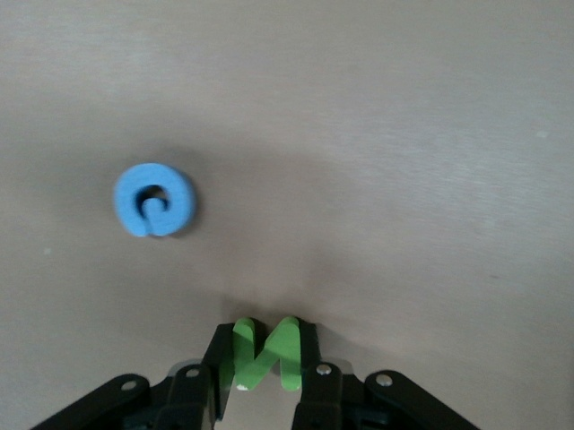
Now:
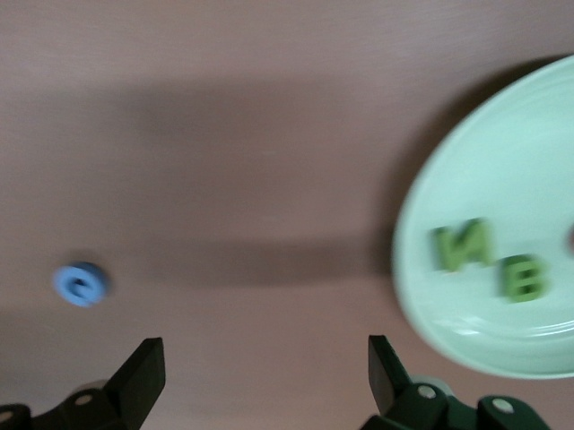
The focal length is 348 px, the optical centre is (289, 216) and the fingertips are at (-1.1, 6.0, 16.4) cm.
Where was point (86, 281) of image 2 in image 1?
[172, 194]
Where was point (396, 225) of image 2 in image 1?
out of view
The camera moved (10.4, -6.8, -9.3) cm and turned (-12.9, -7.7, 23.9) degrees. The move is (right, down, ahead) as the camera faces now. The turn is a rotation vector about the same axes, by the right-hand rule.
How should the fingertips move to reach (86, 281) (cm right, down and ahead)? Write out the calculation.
Same point in image 1: (172, 194)
Lens distortion: small
With the camera's turn undone = (172, 194) rotated by (12.9, 7.7, -23.9) degrees = (204, 158)
Parallax in y = 158 - 281 = -123 px
Pixels from centre = 158 - 216 = -58 px
Depth = (focal length · move down - pixels from centre · move ahead) / parallax = (348 · (-6.8) - (-58) · (-9.3)) / (-123) = (-2366.4 - 539.4) / (-123) = -2905.8 / (-123) = 23.6 cm
Right of the camera = (x - centre x) · depth / focal length = (86 - 289) · 23.6 / 348 = -13.8 cm
Down from the camera = (y - centre y) · depth / focal length = (281 - 216) · 23.6 / 348 = 4.4 cm
Offset = (right, down, depth) - fingertips = (-13.8, 4.4, 23.6) - (-1.1, 6.0, 16.4) = (-12.7, -1.6, 7.2) cm
Is that point where the fingertips would close? no
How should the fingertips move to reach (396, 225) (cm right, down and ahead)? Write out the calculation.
Same point in image 1: out of view, so can't triangulate
Depth by eye ≈ 21.7 cm
Right of the camera = (x - centre x) · depth / focal length = (396 - 289) · 21.7 / 348 = 6.7 cm
Down from the camera = (y - centre y) · depth / focal length = (225 - 216) · 21.7 / 348 = 0.6 cm
Offset = (right, down, depth) - fingertips = (6.7, 0.6, 21.7) - (-1.1, 6.0, 16.4) = (7.8, -5.4, 5.3) cm
Is that point where the fingertips would close? no
